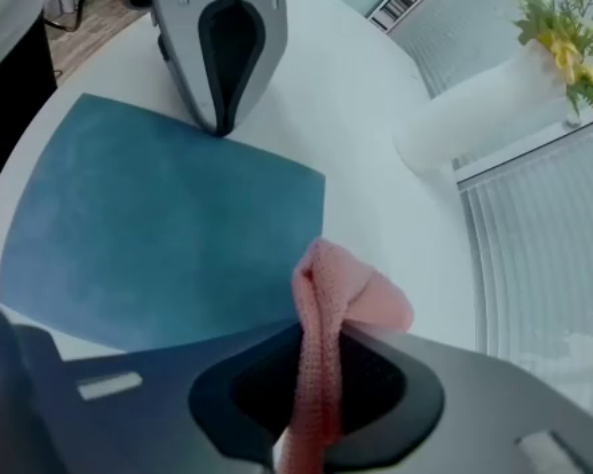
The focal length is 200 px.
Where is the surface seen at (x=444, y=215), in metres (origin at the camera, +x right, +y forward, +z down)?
(0.256, 0.295, -0.034)

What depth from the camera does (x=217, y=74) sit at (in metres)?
0.108

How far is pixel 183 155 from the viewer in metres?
0.126

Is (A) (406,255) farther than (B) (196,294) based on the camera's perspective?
Yes

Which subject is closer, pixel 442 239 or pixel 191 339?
pixel 191 339

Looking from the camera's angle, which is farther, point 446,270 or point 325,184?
point 446,270

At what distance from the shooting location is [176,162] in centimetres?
12.4

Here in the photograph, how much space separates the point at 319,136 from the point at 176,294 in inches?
7.53

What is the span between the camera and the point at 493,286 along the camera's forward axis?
0.927 feet

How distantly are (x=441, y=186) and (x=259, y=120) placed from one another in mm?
345

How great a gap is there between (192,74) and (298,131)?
0.112 metres

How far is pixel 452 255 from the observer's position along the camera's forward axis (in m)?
0.278

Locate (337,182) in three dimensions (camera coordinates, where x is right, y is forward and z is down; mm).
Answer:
(41, 195, -55)

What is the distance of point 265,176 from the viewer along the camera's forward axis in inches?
5.93

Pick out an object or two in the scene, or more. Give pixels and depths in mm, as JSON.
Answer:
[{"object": "cloth", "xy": [327, 313], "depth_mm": 91}, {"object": "notebook", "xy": [147, 231], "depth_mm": 108}]

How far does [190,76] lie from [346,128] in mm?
183

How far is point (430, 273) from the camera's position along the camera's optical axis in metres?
0.237

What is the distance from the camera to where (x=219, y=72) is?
0.371 feet
